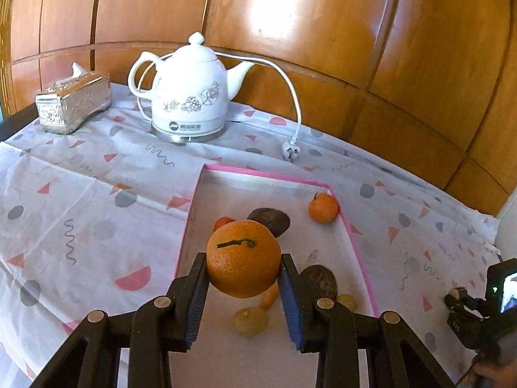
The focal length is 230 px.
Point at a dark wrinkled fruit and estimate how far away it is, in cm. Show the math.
Position in the image: (274, 219)
Edge pixels: (255, 209), (287, 229)
Size in the image = √((287 - 255)² + (229 - 209)²) = 38 px
Real size ≈ 4.1 cm
Depth = focal length × real size / size in the image = 230 × 4.1 / 38 = 24.8 cm
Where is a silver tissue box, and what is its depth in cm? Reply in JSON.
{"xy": [71, 101], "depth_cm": 33.5}
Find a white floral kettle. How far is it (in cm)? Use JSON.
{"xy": [192, 90], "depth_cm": 33.5}
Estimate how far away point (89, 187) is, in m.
0.263
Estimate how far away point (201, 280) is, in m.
0.095
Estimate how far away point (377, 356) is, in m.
0.053
